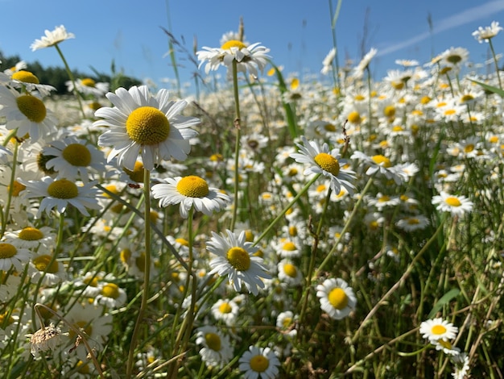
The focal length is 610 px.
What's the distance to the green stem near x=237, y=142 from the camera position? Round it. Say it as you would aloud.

twelve inches

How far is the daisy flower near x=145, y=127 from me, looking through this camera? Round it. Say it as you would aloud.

ten inches

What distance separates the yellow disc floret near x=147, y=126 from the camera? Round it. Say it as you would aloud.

ten inches

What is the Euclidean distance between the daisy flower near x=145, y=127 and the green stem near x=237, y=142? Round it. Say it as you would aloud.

three inches

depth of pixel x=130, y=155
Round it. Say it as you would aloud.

nine inches

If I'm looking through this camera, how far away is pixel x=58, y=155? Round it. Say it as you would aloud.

twelve inches

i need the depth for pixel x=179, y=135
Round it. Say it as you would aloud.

ten inches

